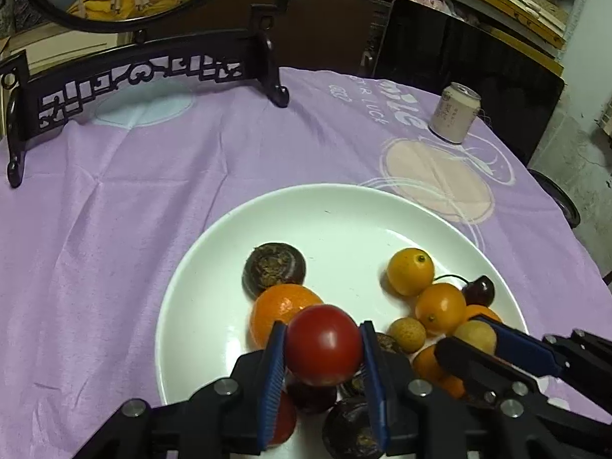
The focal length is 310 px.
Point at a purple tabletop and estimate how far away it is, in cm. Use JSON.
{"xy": [70, 243], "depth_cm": 18.4}
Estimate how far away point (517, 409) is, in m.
0.063
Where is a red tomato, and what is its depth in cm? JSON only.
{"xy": [324, 344], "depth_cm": 10.3}
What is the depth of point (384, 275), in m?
0.236
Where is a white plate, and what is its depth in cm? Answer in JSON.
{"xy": [322, 213], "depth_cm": 24.4}
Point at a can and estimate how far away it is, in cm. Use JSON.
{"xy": [454, 112], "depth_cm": 40.8}
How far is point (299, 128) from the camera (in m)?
0.364
